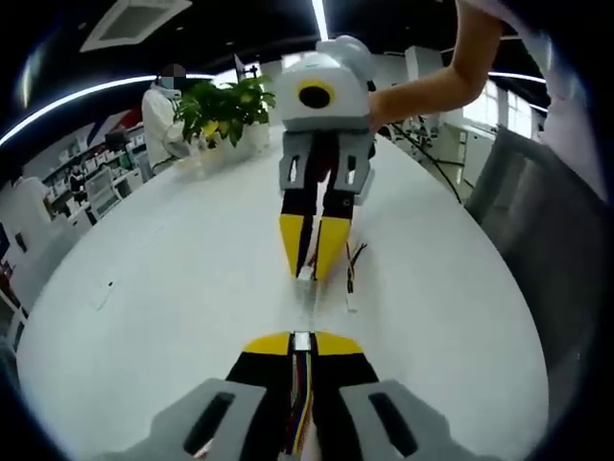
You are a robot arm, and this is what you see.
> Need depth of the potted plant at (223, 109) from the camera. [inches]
19.0
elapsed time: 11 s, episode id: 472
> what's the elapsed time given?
the elapsed time is 11 s.
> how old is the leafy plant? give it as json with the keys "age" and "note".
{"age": null, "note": "can't tell the plant's age from a photo"}
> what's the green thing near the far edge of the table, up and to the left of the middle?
it's a leafy plant in a light-coloured planter.
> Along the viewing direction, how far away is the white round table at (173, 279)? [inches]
8.5
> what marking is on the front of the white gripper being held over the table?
a black oval with a yellow ring around it
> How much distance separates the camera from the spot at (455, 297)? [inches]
6.0
